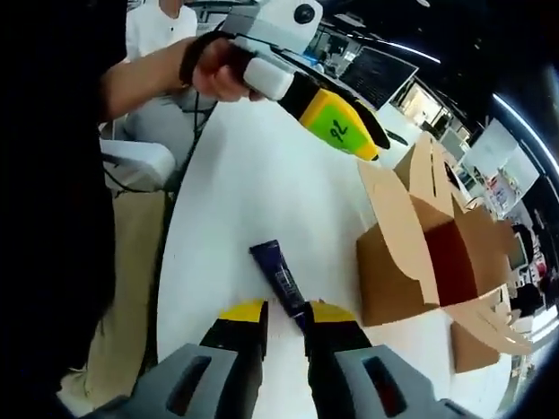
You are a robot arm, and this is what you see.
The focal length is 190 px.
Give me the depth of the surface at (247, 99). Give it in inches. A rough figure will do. about 13 in
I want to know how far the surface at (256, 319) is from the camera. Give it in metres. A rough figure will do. about 0.08 m
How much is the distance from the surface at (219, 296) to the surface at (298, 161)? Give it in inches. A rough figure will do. about 7 in
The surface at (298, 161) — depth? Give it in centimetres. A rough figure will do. about 24 cm
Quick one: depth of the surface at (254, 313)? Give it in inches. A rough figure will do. about 3 in
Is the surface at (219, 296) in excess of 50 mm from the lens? yep
